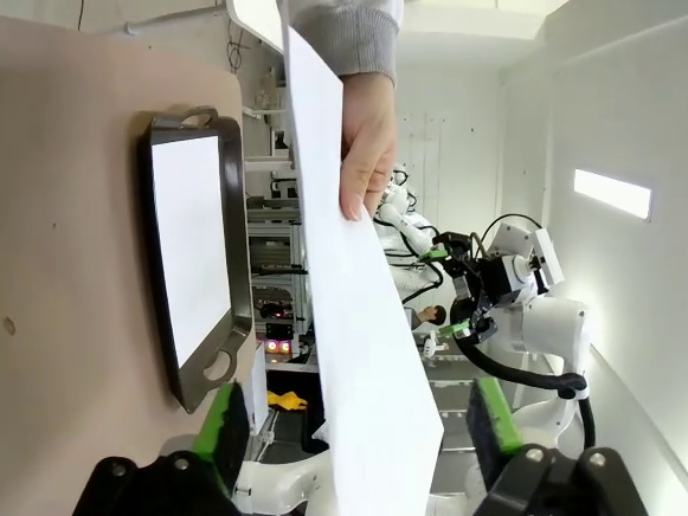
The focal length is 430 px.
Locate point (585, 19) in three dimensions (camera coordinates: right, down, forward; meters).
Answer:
(1.841, -1.822, 2.523)

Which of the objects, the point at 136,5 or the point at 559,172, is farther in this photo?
the point at 559,172

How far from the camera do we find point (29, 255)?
0.930 ft

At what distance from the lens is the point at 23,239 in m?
0.275

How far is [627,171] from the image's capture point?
2.272 meters

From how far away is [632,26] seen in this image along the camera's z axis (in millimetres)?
1935

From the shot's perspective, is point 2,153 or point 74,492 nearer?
point 2,153

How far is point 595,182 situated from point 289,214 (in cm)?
217.9

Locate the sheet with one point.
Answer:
(361, 361)

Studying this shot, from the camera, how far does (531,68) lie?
375.7 centimetres

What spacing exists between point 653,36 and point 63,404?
112.72 inches

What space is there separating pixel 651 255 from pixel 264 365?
93.74 inches

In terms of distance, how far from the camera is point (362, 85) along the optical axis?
0.914 feet

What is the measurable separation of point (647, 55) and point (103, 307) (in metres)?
2.803

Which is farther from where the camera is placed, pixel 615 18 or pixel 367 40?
pixel 615 18

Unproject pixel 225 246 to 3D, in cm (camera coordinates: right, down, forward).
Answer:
(-20.1, -1.9, 70.7)

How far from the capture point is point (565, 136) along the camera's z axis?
3150 mm

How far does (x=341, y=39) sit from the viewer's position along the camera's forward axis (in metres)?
0.277
